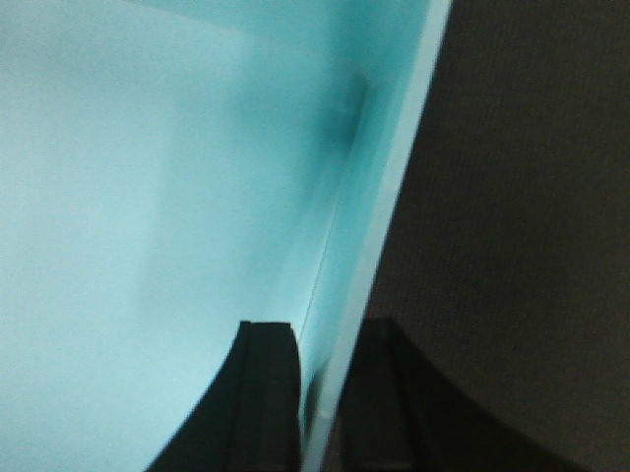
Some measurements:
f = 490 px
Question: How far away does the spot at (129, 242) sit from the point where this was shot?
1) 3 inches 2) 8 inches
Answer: 2

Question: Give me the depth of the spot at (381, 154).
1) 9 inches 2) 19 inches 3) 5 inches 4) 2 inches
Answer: 3

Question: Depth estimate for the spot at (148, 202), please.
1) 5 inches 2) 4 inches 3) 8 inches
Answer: 3

